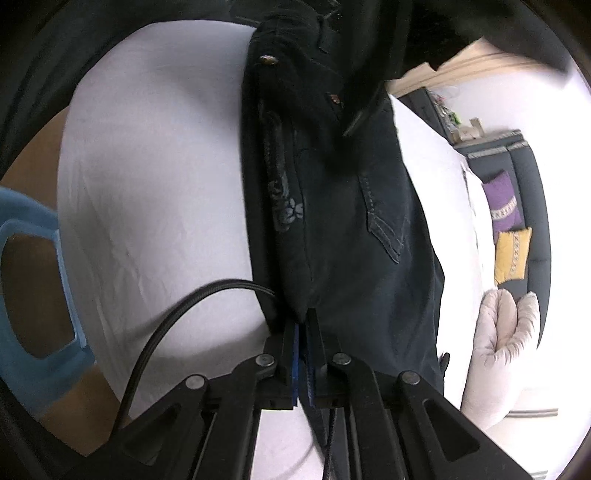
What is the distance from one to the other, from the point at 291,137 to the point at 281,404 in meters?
0.135

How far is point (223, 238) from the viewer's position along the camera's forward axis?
10.4cm

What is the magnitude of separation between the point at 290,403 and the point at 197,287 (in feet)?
0.203

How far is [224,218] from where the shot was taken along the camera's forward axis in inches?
4.15

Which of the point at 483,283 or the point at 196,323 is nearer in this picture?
the point at 196,323

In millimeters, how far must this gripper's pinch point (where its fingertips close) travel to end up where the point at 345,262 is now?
49

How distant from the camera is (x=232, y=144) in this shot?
11.0cm

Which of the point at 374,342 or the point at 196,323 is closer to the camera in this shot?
the point at 196,323

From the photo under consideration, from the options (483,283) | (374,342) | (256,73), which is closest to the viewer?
(256,73)

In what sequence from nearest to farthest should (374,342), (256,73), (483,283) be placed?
(256,73) → (374,342) → (483,283)

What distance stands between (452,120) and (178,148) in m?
1.723

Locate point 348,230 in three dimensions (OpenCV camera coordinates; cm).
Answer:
(3.6, -1.6, 15.2)

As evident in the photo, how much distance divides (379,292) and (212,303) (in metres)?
0.119

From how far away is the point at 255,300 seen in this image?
114 mm

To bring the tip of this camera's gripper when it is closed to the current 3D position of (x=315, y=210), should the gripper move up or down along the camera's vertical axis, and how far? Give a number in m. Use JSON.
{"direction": "up", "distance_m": 0.063}

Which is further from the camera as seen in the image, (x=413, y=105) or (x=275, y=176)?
(x=413, y=105)

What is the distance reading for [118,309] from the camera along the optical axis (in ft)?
0.236

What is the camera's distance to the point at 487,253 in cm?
93.2

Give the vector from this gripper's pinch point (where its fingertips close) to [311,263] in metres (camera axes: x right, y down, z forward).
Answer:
(0.008, -0.031, 0.002)

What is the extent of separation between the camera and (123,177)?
0.074 meters

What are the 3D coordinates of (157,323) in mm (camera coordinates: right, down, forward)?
(-59, 30, 81)

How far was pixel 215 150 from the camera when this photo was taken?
4.06 inches

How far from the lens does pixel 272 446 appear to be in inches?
4.59

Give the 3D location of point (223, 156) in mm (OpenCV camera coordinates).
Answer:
(-37, -51, 106)

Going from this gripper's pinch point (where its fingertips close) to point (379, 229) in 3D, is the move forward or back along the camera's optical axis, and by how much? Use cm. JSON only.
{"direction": "forward", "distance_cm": 3.6}

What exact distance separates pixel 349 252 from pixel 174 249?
0.109m

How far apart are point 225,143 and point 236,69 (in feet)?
0.212
